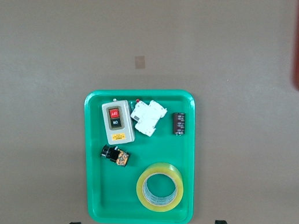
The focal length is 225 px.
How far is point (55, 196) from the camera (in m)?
0.60
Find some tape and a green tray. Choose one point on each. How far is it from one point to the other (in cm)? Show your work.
Tape: pixel (159, 186), depth ≈ 57.5 cm
Green tray: pixel (101, 196), depth ≈ 58.7 cm
Difference in the image plane ≈ 15.6 cm
Depth difference = 58.7 - 57.5 = 1.2 cm
Total distance = √(difference in the image plane² + depth difference²) = √(15.6² + 1.2²) = 15.6 cm
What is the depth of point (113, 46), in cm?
54.1
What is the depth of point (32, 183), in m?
0.60
